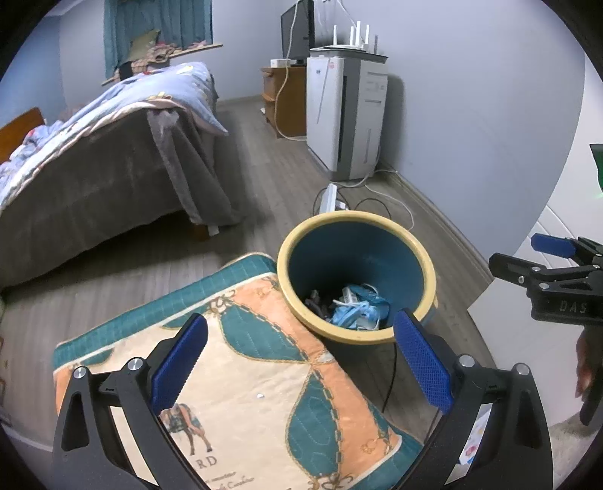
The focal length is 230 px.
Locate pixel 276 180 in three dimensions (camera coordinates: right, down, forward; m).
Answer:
(-0.117, -0.314, 1.040)

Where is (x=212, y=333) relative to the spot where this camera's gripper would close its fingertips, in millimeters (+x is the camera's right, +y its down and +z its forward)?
(-129, 87, 173)

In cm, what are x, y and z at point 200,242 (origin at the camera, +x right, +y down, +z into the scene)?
(-35.6, -2.3, 76.3)

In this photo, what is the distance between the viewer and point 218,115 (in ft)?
6.821

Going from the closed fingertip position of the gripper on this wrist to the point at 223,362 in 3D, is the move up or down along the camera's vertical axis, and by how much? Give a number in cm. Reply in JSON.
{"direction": "down", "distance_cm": 12.0}

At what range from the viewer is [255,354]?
28.2 cm

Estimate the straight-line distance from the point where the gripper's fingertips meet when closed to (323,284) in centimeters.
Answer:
40.4

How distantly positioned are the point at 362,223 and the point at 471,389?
0.409 metres

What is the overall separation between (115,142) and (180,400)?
26.07 inches

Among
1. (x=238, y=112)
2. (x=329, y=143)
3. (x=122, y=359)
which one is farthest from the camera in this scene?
(x=238, y=112)

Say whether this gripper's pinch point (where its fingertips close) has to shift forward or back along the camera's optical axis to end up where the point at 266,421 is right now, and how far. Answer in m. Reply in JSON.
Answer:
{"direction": "forward", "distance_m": 0.092}

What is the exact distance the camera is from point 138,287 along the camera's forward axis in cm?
62.0

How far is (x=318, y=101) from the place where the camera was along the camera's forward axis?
90.7cm

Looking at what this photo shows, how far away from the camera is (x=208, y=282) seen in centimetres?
35.1

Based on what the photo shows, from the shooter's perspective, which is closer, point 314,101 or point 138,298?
point 138,298

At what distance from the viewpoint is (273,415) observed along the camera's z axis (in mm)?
228

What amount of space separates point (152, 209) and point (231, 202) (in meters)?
0.361

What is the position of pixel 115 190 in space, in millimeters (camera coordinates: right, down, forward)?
(-564, -176, 520)

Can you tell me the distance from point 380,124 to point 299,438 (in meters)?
1.072

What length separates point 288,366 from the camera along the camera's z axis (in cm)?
26.9

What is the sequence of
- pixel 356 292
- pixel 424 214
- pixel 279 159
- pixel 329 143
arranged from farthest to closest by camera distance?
pixel 279 159
pixel 329 143
pixel 424 214
pixel 356 292

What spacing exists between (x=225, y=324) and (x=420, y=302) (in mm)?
293

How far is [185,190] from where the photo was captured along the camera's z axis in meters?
0.559

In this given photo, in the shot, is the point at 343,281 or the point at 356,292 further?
the point at 343,281

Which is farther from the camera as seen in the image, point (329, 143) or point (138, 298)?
point (329, 143)

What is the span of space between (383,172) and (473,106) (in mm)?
597

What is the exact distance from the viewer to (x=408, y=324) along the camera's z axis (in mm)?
93
